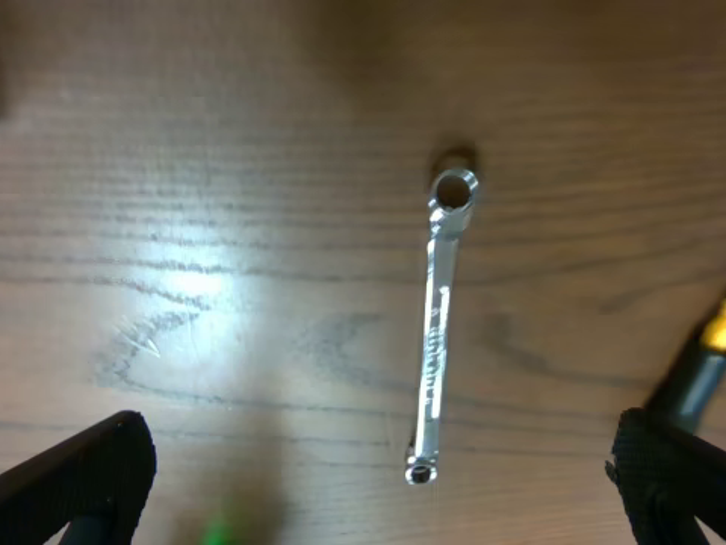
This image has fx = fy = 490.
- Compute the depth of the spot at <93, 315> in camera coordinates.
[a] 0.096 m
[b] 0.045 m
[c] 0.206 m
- c
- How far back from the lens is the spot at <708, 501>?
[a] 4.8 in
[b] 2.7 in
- b
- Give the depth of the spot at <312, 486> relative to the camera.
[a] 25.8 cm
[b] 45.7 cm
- a
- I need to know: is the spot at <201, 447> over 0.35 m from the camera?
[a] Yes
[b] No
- b
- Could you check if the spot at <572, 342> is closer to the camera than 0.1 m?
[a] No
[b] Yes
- a
